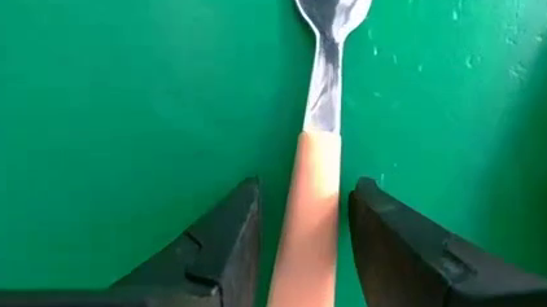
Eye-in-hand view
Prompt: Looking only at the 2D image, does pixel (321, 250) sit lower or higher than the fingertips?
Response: Lower.

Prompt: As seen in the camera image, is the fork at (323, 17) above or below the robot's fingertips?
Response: Above.

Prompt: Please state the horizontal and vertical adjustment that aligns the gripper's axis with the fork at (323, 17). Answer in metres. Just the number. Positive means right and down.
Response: (0.002, -0.046)

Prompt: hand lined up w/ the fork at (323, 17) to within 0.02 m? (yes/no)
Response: No.

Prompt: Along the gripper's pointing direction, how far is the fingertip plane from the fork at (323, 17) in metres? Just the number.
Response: 0.013

